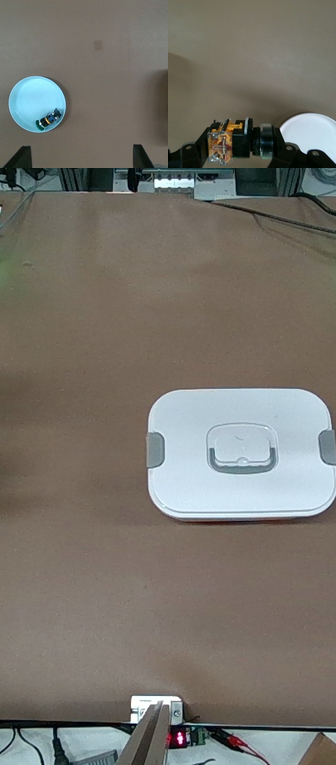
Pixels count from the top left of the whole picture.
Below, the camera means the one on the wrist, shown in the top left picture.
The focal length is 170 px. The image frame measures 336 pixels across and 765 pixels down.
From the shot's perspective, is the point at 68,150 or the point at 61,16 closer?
the point at 61,16

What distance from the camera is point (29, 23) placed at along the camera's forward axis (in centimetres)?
55.1

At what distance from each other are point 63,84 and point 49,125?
0.139 metres

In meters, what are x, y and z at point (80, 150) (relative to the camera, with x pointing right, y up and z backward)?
(-0.012, -0.225, -0.584)

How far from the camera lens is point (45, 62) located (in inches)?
22.08

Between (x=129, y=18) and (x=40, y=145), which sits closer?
(x=129, y=18)

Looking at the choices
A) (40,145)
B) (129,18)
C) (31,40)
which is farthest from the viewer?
(40,145)

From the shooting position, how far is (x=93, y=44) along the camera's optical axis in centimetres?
54.1

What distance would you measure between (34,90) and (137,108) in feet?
1.116

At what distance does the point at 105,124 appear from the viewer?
56.6 centimetres

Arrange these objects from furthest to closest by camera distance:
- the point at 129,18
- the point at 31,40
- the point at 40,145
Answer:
the point at 40,145 > the point at 31,40 > the point at 129,18

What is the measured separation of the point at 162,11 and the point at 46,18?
1.175 ft

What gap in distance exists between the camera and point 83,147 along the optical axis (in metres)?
0.582

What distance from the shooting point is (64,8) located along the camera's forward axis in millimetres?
537

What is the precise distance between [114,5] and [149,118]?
374 mm

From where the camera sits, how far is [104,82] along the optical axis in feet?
1.808

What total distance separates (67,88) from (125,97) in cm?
18.9

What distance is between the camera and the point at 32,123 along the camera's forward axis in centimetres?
58.6

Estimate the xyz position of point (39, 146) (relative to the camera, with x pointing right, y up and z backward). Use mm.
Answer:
(-152, -214, -595)

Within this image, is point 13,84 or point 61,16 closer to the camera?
point 61,16

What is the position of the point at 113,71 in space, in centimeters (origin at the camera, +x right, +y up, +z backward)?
(9.4, 4.0, -54.5)

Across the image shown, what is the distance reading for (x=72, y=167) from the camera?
0.593m

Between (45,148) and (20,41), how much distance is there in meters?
0.365
